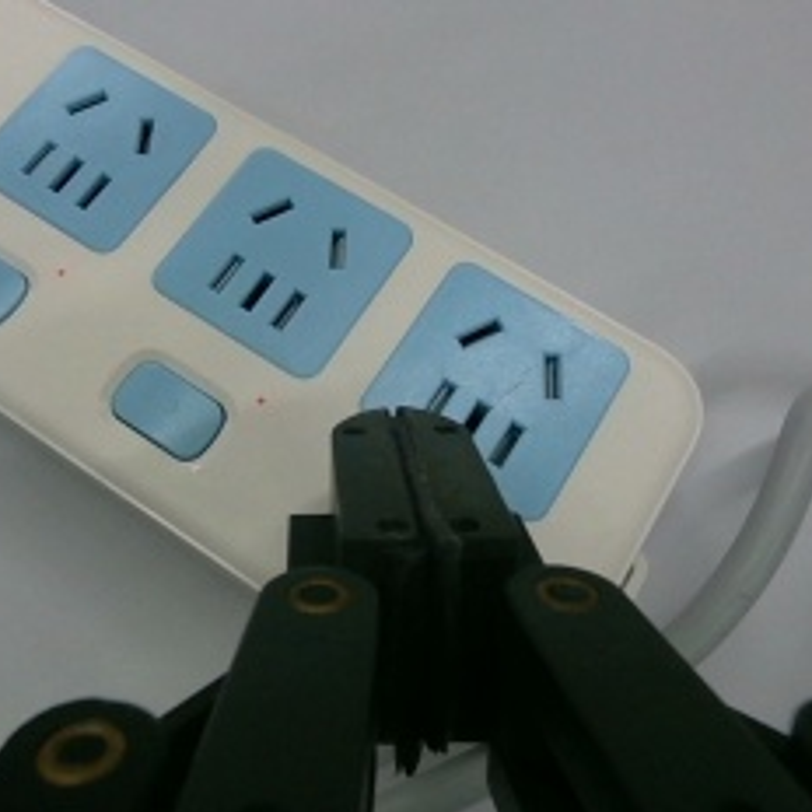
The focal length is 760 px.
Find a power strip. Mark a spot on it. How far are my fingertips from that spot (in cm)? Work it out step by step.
Where the fingertips would meet: pixel (397, 471), depth ≈ 11.4 cm
Power strip: pixel (169, 288), depth ≈ 12.8 cm
Forward = object depth - fingertip depth = 12.8 - 11.4 = 1.4 cm
Right of the fingertips ≈ -3.7 cm
Down from the fingertips ≈ -3.0 cm
Total distance = sqrt(forward^2 + right^2 + down^2) = sqrt(1.4^2 + (-3.7)^2 + (-3.0)^2) = 5.0 cm
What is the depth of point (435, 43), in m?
0.180
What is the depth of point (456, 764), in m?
0.128
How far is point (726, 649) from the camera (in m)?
0.140
